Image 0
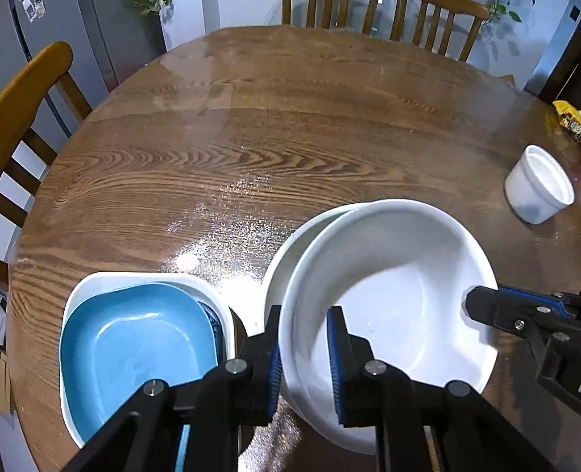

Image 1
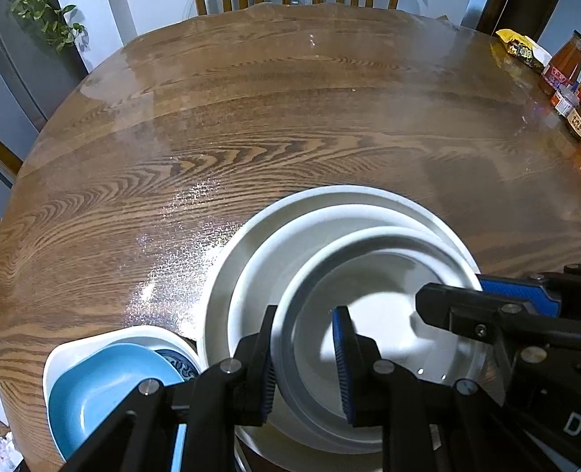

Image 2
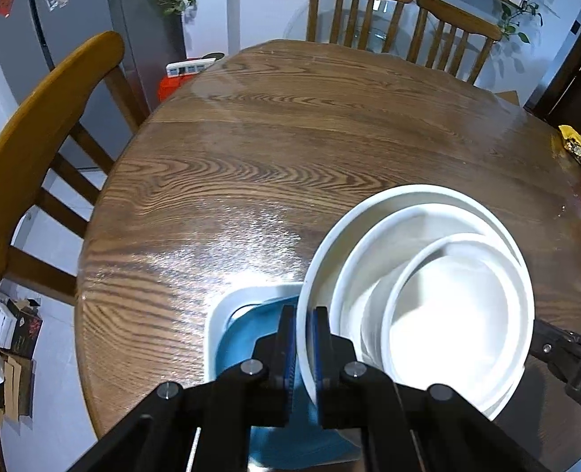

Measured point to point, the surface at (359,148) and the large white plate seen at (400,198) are 9 inches apart.
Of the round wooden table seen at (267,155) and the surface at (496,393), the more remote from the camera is the round wooden table seen at (267,155).
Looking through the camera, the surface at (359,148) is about 13 inches away.
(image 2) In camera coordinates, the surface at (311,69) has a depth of 16 inches.
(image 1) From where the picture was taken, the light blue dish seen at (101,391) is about 5 inches away.
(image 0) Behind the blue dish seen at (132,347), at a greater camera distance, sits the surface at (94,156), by 4 inches.
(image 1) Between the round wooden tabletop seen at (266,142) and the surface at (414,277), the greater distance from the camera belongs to the round wooden tabletop seen at (266,142).
